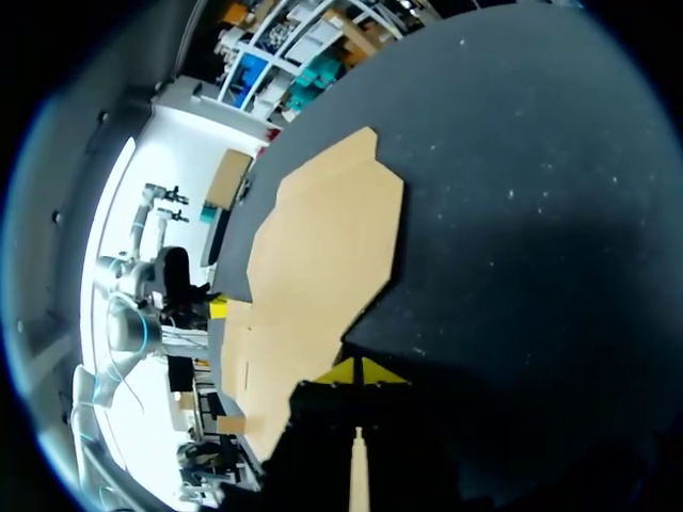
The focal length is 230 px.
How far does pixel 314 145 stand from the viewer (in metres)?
0.264

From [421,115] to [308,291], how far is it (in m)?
0.168

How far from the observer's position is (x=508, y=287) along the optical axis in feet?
0.254

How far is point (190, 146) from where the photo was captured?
2159mm

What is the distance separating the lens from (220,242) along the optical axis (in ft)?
3.723

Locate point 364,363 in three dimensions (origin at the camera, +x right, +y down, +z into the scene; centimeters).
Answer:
(0.3, 4.3, 10.2)

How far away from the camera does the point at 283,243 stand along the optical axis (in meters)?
0.243

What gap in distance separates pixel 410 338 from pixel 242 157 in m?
1.359

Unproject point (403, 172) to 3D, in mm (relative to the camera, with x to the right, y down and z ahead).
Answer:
(31, -67, 134)

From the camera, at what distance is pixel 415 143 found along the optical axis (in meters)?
0.132

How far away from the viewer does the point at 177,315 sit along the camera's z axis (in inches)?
10.35

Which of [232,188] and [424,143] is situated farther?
[232,188]

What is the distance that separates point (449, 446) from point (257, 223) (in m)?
0.404

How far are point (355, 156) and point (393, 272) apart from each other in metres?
0.118

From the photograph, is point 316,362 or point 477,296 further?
point 316,362

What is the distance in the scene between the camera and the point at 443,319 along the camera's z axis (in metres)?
0.097

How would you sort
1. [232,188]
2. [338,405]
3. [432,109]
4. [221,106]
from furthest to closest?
[221,106], [232,188], [432,109], [338,405]

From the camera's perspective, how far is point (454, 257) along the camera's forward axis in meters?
0.099

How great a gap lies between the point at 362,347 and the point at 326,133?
0.261 m

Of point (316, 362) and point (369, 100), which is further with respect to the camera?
point (369, 100)

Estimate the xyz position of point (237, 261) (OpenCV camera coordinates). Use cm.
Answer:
(-25.1, -2.5, 41.8)

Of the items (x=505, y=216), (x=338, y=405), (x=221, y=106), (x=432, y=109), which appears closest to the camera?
(x=338, y=405)

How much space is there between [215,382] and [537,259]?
2.221 ft
